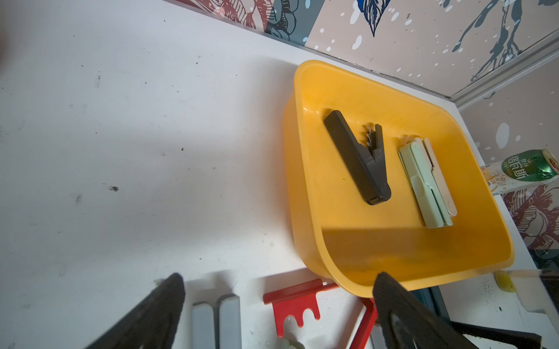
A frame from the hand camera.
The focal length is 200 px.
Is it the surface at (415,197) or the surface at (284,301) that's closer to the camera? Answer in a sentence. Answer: The surface at (284,301) is nearer the lens.
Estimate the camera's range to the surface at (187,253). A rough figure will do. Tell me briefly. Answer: 7 inches, roughly.
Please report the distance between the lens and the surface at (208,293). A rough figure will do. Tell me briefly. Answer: Roughly 7 inches from the viewpoint.
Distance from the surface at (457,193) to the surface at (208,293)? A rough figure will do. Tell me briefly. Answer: About 17 inches apart.
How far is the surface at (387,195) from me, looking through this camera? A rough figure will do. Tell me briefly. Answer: Somewhere near 11 inches.
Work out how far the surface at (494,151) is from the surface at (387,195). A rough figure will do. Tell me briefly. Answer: Around 22 inches, point to point.
